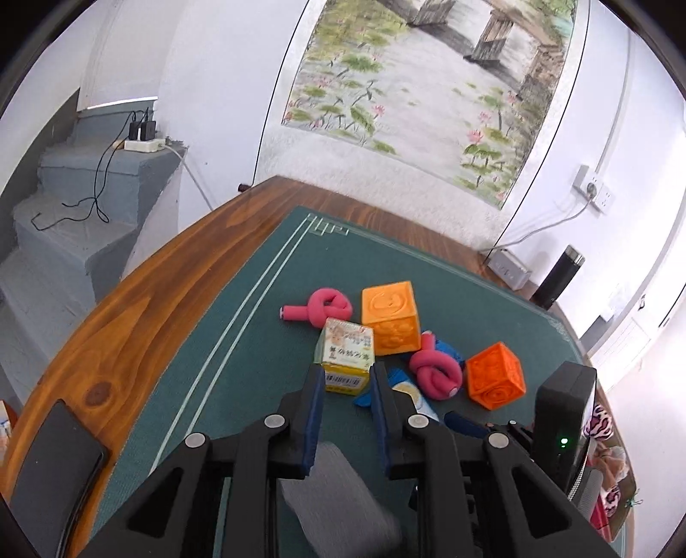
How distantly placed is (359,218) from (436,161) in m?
0.270

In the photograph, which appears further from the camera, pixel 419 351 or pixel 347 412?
pixel 419 351

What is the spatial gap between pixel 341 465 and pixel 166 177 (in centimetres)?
87.1

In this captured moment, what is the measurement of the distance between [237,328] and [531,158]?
77.8 centimetres

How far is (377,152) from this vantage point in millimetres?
596

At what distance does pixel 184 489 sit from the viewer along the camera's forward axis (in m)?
0.044

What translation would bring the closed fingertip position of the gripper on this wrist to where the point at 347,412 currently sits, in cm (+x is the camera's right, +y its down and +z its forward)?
(0.1, 6.5, 9.2)

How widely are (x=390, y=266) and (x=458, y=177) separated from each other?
0.378m

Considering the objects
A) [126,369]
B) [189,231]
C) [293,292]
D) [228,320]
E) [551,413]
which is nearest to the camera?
[551,413]

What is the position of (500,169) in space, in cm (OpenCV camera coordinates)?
(41.5, -35.5, 55.4)

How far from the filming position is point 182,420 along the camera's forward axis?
16.3 centimetres

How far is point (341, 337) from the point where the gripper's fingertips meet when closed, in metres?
0.096

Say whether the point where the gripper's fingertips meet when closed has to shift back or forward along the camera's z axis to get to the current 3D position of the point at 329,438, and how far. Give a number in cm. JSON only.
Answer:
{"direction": "forward", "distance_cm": 6.7}

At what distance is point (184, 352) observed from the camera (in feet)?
0.680

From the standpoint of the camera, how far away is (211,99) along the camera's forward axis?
1.732ft

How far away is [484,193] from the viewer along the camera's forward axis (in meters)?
0.606

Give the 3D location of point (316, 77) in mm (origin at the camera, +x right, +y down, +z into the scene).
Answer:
(-75, -562, 479)

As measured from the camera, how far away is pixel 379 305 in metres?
0.262

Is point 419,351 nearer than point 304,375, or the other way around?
point 304,375

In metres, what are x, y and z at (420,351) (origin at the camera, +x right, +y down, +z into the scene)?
(0.077, 0.051, 0.262)

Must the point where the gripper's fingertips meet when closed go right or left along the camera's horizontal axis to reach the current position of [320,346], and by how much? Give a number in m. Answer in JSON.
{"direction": "left", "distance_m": 0.023}

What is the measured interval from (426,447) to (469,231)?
739 millimetres

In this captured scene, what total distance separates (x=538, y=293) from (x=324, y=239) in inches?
24.78

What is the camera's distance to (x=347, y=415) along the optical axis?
0.722 feet

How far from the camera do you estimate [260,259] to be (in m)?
0.345

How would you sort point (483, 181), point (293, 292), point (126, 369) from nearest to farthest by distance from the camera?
point (126, 369), point (293, 292), point (483, 181)

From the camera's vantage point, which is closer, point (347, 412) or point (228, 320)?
point (347, 412)
